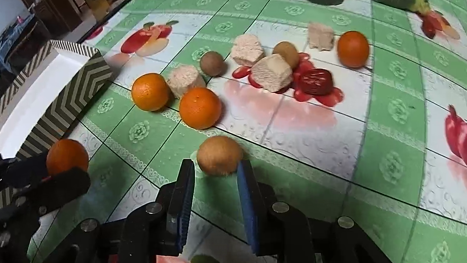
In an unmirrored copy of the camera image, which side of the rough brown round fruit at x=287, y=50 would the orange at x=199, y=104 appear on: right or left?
left
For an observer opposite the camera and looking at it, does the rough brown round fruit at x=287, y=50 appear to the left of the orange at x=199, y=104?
yes
